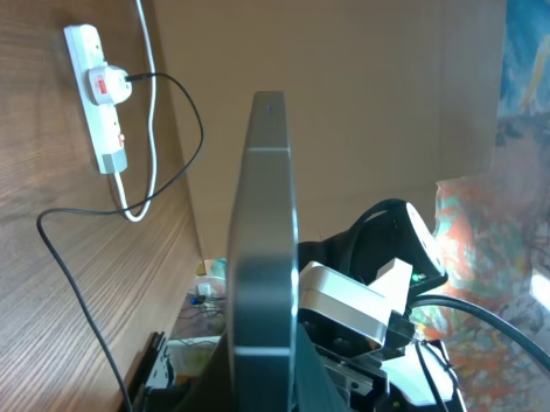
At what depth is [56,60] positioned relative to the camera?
1.515 ft

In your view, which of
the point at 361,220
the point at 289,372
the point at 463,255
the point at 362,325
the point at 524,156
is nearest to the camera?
the point at 289,372

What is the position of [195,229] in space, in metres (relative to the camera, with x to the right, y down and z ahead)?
(-0.216, 0.064, 1.025)

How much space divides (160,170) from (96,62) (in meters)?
0.305

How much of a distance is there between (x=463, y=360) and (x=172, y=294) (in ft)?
9.277

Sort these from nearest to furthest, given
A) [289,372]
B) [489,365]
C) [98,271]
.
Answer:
[289,372] < [98,271] < [489,365]

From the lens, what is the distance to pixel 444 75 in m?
0.863

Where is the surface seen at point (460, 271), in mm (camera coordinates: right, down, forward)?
(1247, 440, 2556)

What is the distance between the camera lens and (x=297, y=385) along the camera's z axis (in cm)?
6.4

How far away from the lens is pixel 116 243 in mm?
576

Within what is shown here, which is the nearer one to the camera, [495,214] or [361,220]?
[361,220]

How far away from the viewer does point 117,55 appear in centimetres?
62.9

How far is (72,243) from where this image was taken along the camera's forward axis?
1.520 feet

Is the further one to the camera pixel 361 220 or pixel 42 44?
pixel 42 44

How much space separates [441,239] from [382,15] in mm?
1963

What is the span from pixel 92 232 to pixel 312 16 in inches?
25.39

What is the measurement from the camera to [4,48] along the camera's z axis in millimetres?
375

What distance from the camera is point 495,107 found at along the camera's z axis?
0.884 m

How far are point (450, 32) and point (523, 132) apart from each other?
5.752ft

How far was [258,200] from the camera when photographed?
0.209 ft

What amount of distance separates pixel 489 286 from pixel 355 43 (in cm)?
236.1

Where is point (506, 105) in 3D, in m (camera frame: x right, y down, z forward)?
(1.326, -0.576, 2.179)
